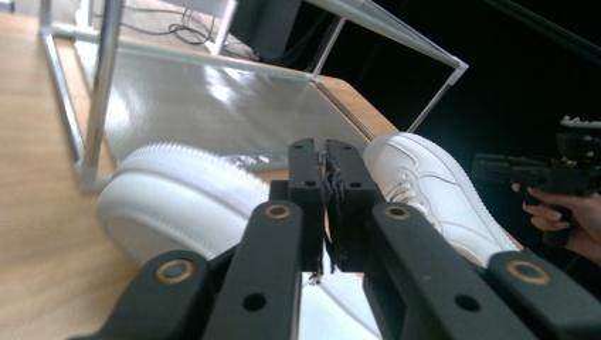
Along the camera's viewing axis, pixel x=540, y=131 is 95.3cm out.
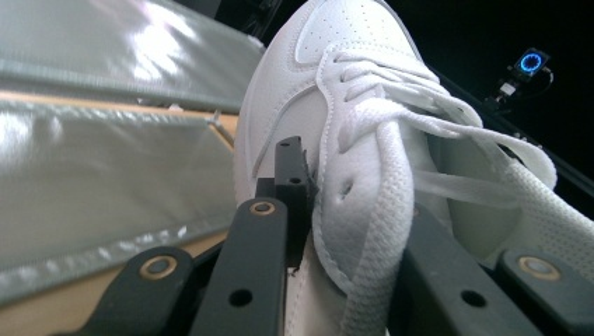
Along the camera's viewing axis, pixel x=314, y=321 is 7.9cm out.
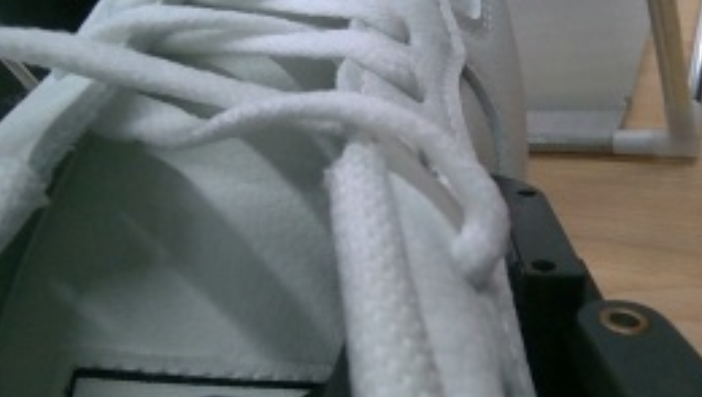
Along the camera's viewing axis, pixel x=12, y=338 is 10.0cm out.
